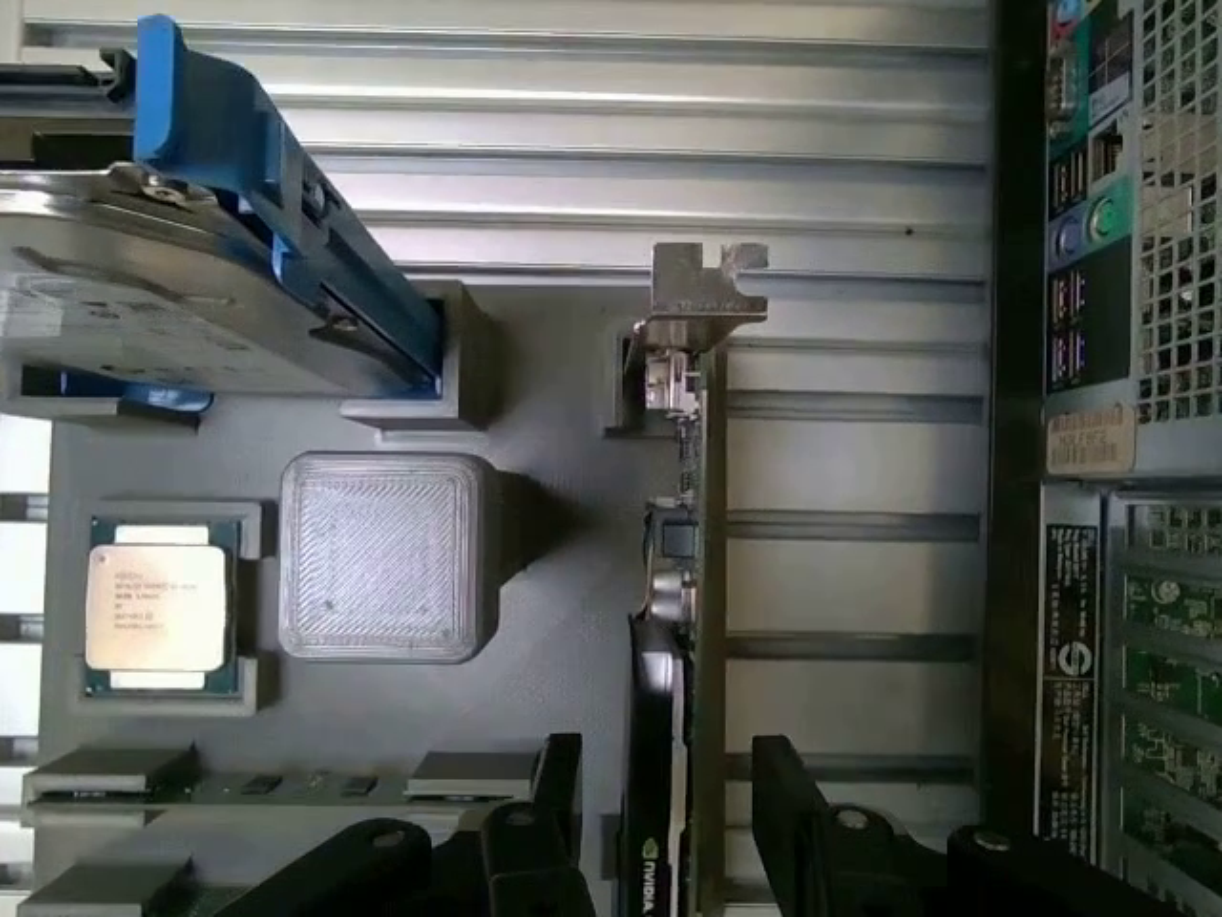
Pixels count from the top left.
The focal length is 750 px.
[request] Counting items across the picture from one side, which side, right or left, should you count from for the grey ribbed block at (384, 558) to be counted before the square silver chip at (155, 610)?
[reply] Right
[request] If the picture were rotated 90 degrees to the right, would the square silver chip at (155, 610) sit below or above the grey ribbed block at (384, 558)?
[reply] Above
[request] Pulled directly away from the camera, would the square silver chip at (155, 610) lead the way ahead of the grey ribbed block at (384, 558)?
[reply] Yes
